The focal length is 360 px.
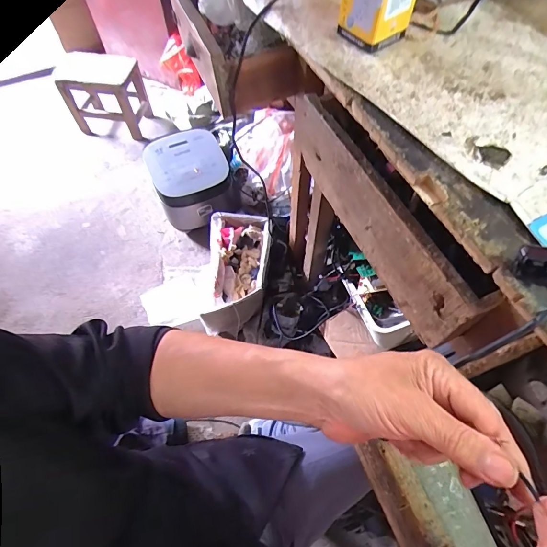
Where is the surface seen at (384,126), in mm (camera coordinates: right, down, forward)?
(125, -167, 408)

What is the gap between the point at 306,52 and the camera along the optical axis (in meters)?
0.476

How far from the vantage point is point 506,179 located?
0.364 metres

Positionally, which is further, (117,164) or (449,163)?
(117,164)

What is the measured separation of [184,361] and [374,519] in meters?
0.566

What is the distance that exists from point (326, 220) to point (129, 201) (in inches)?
31.67

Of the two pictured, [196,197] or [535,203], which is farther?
[196,197]

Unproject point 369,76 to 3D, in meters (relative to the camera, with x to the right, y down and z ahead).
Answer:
(0.120, -0.247, 0.451)

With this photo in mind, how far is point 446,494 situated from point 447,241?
0.292 metres

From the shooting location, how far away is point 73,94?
4.130 ft

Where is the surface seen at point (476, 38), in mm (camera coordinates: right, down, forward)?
(270, -314, 480)

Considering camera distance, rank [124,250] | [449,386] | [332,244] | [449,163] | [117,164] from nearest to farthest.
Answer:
[449,386] → [449,163] → [332,244] → [124,250] → [117,164]

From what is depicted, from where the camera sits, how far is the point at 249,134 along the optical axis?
1244 mm

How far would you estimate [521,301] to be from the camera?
30.8cm

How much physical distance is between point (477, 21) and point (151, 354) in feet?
1.974

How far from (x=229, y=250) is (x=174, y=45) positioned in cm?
79.7

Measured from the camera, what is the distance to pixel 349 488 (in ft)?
1.760

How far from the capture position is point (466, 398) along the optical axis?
232mm

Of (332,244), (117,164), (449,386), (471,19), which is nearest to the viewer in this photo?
(449,386)

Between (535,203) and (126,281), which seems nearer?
(535,203)

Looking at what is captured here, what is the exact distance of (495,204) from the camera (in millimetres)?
350

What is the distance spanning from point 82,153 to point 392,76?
129.6 centimetres

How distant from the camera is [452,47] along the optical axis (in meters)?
0.477
